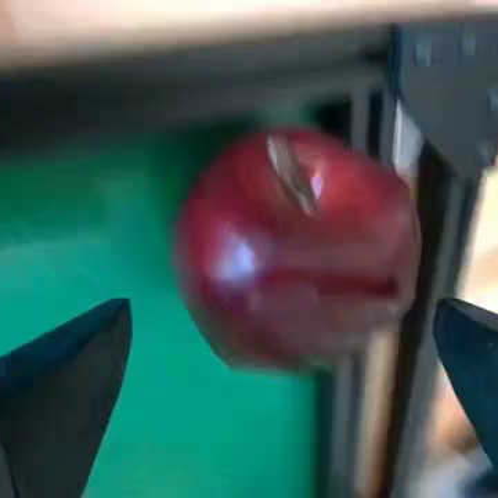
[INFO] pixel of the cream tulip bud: no cream tulip bud in this image
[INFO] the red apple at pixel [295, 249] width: 7.3 centimetres
